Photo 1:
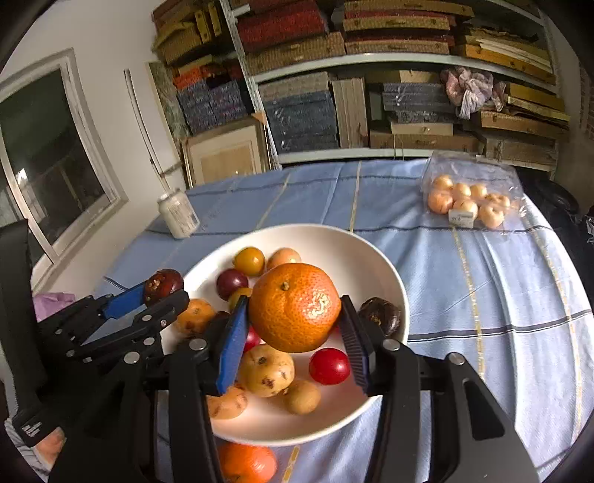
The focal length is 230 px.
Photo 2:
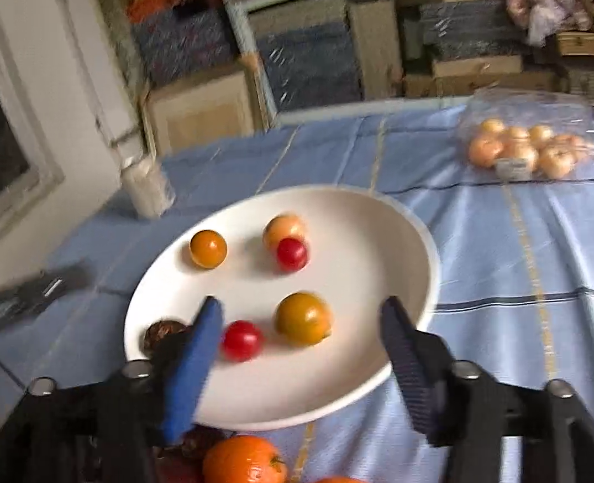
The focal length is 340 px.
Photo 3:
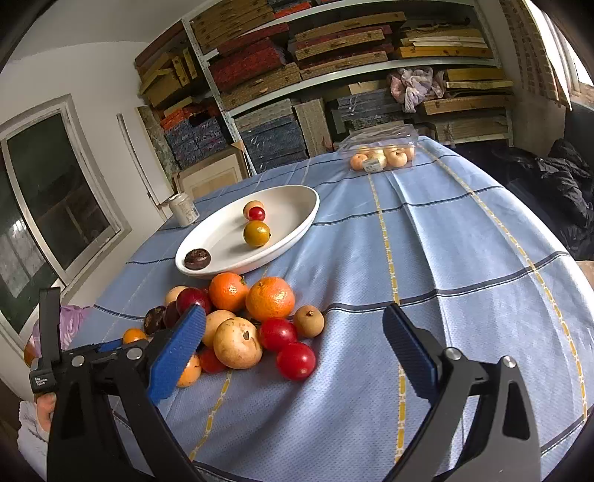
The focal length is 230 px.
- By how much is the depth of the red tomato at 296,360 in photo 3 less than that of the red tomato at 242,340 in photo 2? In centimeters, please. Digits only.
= 7.1
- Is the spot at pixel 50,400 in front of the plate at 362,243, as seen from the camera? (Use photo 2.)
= Yes
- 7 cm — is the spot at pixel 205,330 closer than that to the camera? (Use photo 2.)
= No
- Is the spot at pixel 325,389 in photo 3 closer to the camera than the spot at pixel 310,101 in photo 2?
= Yes
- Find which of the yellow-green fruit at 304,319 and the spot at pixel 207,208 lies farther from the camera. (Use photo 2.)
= spot at pixel 207,208
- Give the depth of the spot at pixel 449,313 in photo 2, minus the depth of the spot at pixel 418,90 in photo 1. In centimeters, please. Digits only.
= -58.1
